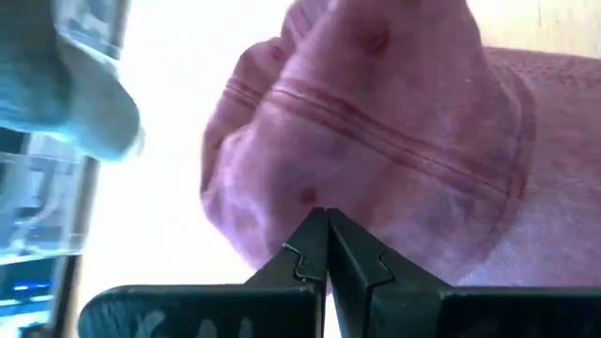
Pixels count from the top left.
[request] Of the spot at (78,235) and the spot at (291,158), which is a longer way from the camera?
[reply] spot at (78,235)
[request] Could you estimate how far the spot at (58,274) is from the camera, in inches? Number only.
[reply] 18.0
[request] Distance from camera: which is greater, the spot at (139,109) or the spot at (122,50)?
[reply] spot at (122,50)
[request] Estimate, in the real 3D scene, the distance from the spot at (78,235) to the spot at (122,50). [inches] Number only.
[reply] 12.2
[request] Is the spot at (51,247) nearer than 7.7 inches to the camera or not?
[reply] No.
